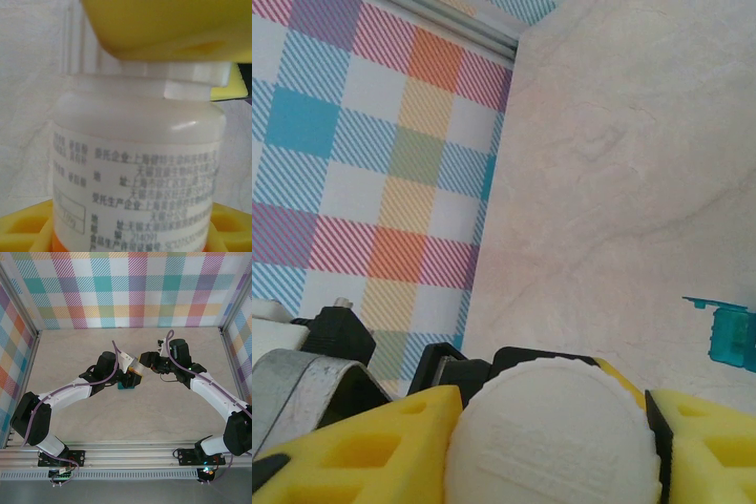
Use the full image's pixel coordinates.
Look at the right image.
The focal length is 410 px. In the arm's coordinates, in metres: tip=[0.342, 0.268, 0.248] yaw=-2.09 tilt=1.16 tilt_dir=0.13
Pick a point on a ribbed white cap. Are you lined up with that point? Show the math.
Ribbed white cap: at (552, 451)
Where the gripper would land if it went straight down: (553, 408)
Gap right in the picture ~ 0.011 m
Gap up in the picture ~ -0.007 m
Picture right, in the arm's axes = (cos(yaw), sin(yaw)) = (cos(-2.09), sin(-2.09)) = (-0.496, -0.868)
Picture up, in the arm's axes = (-sin(yaw), cos(yaw)) = (0.868, -0.496)
Move = gap right * picture right + gap up * picture up = 0.011 * (-0.496, -0.868) + (-0.007) * (0.868, -0.496) = (-0.012, -0.006) m
Target = tip + move = (0.342, 0.268) + (-0.012, -0.006) = (0.330, 0.262) m
Distance to move = sqrt((-0.012)**2 + (-0.006)**2) = 0.013 m
Lined up (within 0.02 m)? 0.013 < 0.02, so yes
